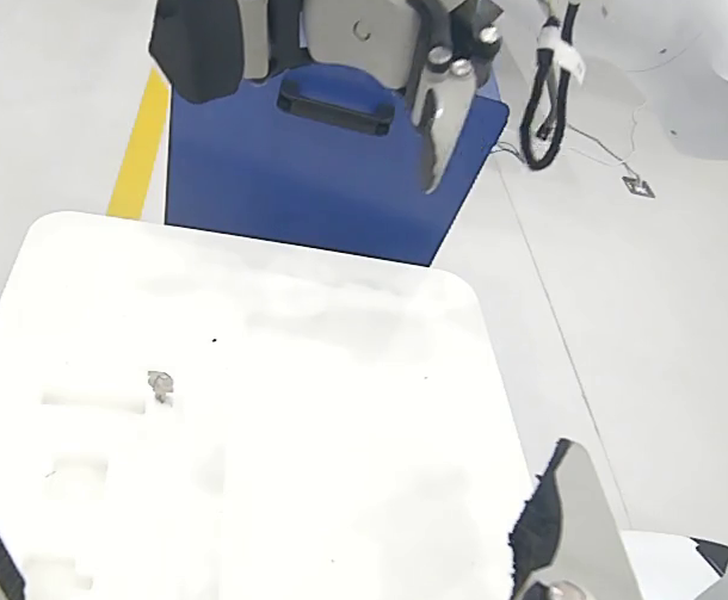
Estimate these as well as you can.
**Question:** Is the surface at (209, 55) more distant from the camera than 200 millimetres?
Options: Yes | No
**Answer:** Yes

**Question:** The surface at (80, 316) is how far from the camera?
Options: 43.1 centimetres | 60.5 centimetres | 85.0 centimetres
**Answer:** 60.5 centimetres

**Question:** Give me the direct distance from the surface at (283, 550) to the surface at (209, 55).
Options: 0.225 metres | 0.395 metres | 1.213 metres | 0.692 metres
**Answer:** 0.395 metres

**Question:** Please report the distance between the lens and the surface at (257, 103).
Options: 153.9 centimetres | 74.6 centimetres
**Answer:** 74.6 centimetres

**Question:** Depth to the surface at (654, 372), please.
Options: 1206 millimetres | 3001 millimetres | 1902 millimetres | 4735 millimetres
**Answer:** 1902 millimetres

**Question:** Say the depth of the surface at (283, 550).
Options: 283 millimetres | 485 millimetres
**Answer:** 485 millimetres

